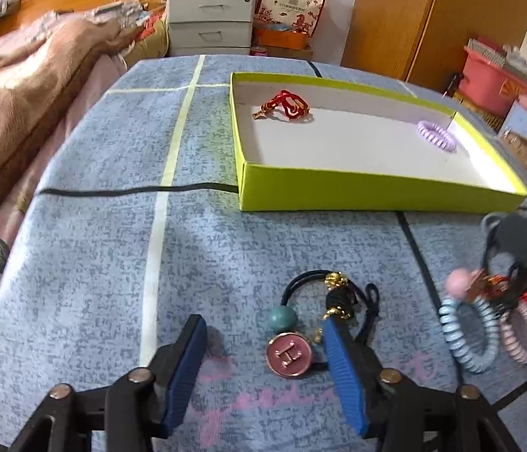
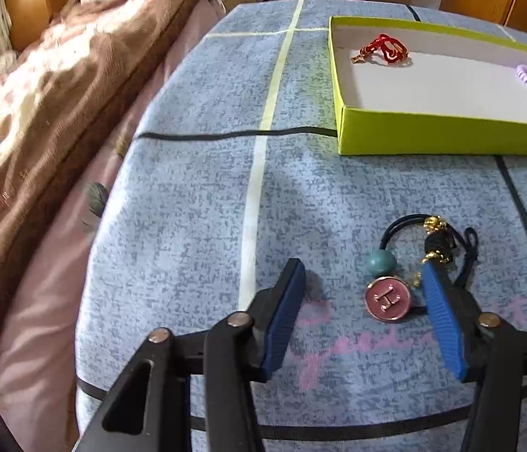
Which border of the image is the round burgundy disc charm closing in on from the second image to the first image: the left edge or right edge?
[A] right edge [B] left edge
B
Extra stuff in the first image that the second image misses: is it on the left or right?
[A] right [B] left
A
